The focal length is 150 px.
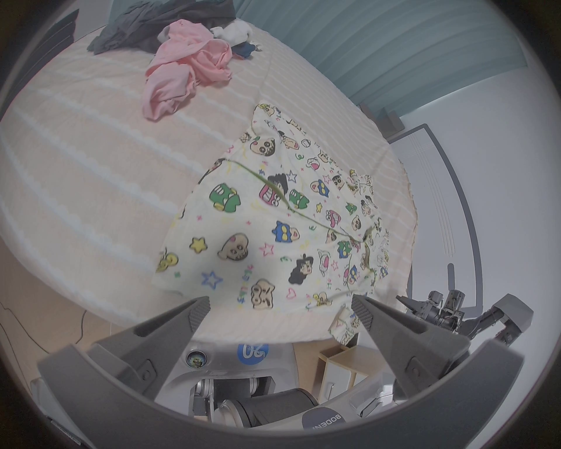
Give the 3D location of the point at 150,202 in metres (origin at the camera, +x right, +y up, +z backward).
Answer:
(-0.168, 0.029, -0.159)

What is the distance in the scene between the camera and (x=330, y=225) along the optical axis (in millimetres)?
344

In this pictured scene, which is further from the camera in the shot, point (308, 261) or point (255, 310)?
point (308, 261)

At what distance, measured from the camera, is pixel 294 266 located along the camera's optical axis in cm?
26.5

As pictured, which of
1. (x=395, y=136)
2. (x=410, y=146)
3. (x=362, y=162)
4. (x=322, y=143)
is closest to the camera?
(x=322, y=143)

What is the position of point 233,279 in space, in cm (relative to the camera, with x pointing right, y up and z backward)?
(-6.5, -7.7, -20.0)

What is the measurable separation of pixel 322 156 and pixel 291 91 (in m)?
0.29

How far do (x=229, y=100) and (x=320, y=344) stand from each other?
4.107ft

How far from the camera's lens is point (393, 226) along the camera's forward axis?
1.845ft

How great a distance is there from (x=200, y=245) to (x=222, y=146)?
17.2 centimetres

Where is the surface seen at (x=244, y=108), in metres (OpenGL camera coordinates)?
(-0.078, 0.258, -0.283)

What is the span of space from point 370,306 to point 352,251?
13.33 inches

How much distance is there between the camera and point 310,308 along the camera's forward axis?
0.26 metres

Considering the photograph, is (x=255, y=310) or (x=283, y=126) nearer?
(x=255, y=310)

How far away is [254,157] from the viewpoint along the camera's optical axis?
0.25 metres

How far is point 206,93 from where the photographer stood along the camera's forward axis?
9.27 inches

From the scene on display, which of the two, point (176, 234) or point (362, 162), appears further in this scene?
point (362, 162)

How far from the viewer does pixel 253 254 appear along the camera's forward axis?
22.6 centimetres

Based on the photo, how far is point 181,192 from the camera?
0.606ft

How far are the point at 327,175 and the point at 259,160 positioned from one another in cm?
22.1

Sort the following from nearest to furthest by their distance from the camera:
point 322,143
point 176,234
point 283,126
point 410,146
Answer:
point 176,234 → point 283,126 → point 322,143 → point 410,146

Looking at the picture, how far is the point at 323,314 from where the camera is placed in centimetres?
27.8

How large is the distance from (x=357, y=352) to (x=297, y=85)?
1518mm
